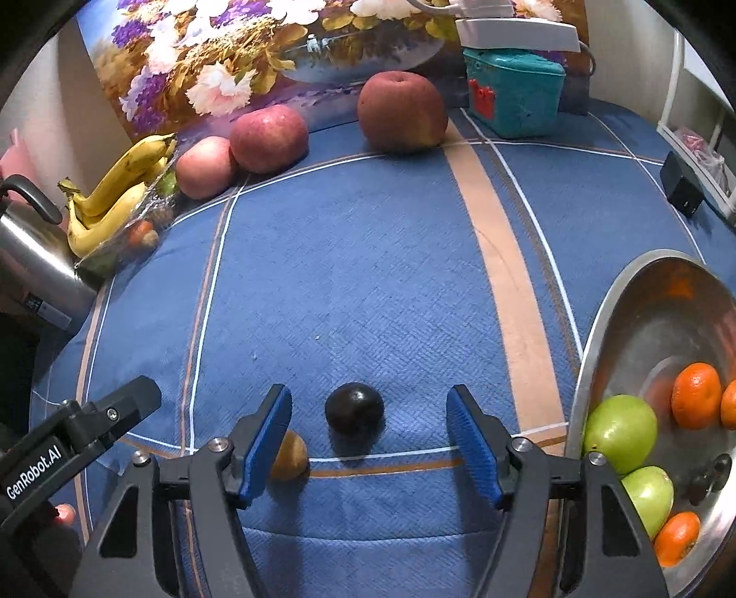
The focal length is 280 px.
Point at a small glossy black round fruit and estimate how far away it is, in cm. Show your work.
Location: (353, 407)
Edge pixels: (324, 408), (383, 408)
Apparent span = 383 - 324 = 59 px
Actual span: about 2.6 cm
Distance = focal length * actual span / apparent span = 280 * 2.6 / 59 = 12.3 cm
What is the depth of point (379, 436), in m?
0.127
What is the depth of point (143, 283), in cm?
22.3
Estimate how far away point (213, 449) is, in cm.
6.8
